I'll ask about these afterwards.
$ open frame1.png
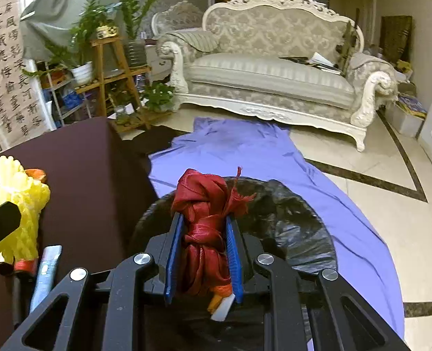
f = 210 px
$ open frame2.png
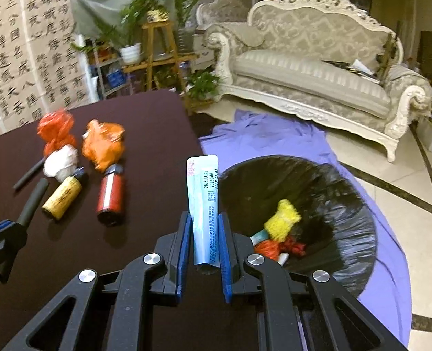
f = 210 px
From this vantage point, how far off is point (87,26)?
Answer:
86.7 cm
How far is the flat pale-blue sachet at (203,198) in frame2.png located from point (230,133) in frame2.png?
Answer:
134.4 cm
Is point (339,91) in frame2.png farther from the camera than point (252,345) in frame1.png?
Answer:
yes
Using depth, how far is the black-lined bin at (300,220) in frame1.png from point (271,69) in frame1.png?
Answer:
131.0 cm
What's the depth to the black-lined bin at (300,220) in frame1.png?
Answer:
29.9 cm
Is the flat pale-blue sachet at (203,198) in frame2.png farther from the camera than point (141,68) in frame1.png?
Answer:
no
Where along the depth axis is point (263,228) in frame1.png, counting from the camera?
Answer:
34.1 cm
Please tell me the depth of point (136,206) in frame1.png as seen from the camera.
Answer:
29.3 cm
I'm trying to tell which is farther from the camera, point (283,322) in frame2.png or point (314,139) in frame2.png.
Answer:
point (314,139) in frame2.png
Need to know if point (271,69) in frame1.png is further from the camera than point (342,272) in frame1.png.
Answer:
yes
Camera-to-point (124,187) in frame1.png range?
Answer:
27.2 cm
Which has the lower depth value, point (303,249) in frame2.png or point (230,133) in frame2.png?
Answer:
point (303,249) in frame2.png
